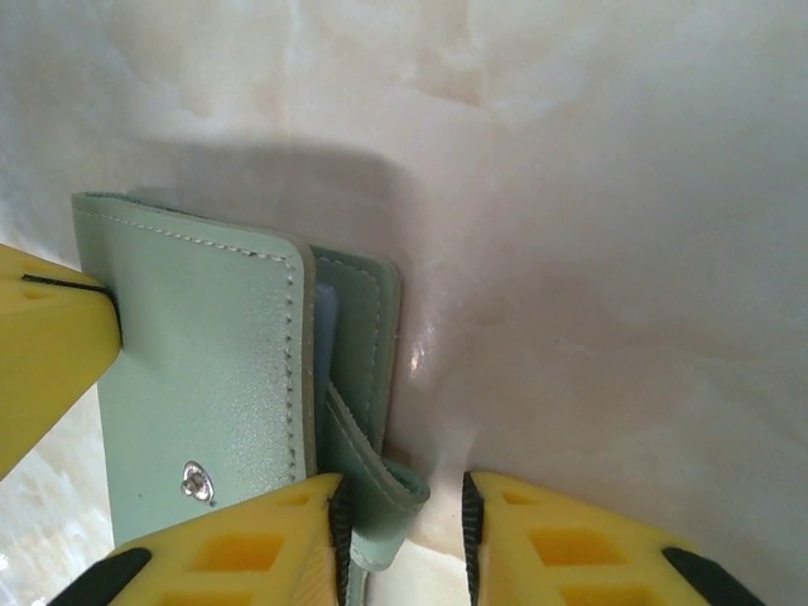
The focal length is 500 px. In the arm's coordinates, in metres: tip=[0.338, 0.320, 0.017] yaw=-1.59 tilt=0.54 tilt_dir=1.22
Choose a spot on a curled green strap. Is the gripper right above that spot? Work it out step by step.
Curled green strap: at (385, 490)
Spot straight below the gripper: (407, 496)
Error right in the picture ≈ -0.001 m
Error up in the picture ≈ 0.005 m
Picture right, in the arm's axes = (cos(yaw), sin(yaw)) = (cos(-1.59), sin(-1.59)) = (-0.019, -1.000)
Picture up, in the arm's axes = (-sin(yaw), cos(yaw)) = (1.000, -0.019)
Move = error right × picture right + error up × picture up = -0.001 × (-0.019, -1.000) + 0.005 × (1.000, -0.019) = (0.005, 0.001) m
New position = tip + move = (0.338, 0.320) + (0.005, 0.001) = (0.343, 0.321) m
Length of the move = √(0.005² + 0.001²) = 0.005 m
Lined up (within 0.02 m)? 0.005 < 0.02, so yes
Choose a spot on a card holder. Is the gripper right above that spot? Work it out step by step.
Card holder: at (208, 365)
Spot straight below the gripper: (407, 496)
Error right in the picture ≈ -0.037 m
Error up in the picture ≈ 0.023 m
Picture right, in the arm's axes = (cos(yaw), sin(yaw)) = (cos(-1.59), sin(-1.59)) = (-0.019, -1.000)
Picture up, in the arm's axes = (-sin(yaw), cos(yaw)) = (1.000, -0.019)
Move = error right × picture right + error up × picture up = -0.037 × (-0.019, -1.000) + 0.023 × (1.000, -0.019) = (0.024, 0.037) m
New position = tip + move = (0.338, 0.320) + (0.024, 0.037) = (0.362, 0.357) m
Length of the move = √(0.024² + 0.037²) = 0.044 m
Lined up (within 0.02 m)? 0.044 ≥ 0.02, so no
